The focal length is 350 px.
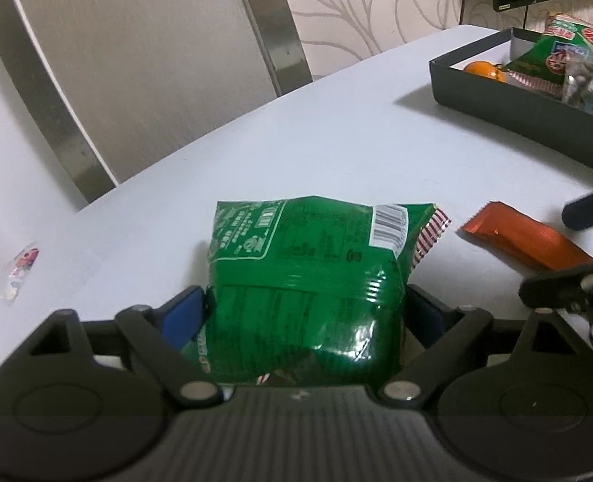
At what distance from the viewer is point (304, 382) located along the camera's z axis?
11.6cm

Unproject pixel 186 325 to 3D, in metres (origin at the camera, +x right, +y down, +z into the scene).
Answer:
(-0.039, 0.031, 0.119)

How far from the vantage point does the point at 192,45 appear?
39.3 centimetres

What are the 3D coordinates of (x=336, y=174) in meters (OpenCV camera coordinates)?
(0.031, -0.051, 0.264)

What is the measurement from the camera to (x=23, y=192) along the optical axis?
16.93 inches

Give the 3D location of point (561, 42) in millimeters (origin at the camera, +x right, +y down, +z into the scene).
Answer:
(227, -162, 193)

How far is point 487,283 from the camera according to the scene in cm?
16.2

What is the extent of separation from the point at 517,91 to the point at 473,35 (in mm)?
301

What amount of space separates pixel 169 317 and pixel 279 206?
72mm

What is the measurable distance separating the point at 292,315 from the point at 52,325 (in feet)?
0.261

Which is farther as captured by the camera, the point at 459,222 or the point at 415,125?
the point at 415,125

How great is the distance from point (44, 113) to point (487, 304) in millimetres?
509

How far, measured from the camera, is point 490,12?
0.584 m

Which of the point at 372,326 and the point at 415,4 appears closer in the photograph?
the point at 372,326

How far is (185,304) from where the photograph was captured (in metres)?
0.122

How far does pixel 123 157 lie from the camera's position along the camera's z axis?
0.444 m

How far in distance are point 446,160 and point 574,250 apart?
0.123 m

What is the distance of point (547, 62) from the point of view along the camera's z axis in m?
0.210

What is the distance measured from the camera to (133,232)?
298mm

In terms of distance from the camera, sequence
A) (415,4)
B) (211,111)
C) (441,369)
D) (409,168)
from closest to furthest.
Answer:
(441,369), (409,168), (211,111), (415,4)

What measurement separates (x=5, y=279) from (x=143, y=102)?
29.5 centimetres

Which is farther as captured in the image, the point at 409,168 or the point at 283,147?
the point at 283,147

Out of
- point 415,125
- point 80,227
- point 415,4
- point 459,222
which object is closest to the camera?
point 459,222
